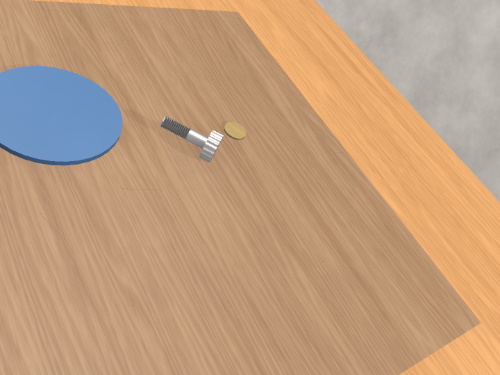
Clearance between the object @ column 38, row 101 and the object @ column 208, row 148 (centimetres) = 2.8
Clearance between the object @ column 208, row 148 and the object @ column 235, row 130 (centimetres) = 2.5
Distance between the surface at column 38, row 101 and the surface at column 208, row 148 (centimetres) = 12.7
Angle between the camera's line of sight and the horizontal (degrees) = 43
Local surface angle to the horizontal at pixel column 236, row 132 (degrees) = 0
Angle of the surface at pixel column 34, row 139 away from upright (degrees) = 90
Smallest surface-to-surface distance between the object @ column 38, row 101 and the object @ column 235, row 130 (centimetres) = 8.8
